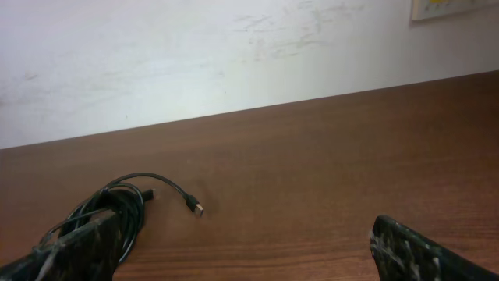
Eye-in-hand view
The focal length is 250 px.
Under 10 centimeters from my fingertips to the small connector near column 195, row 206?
No
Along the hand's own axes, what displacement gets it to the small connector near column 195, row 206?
7.4 centimeters to the left, 16.0 centimeters down and 20.9 centimeters forward
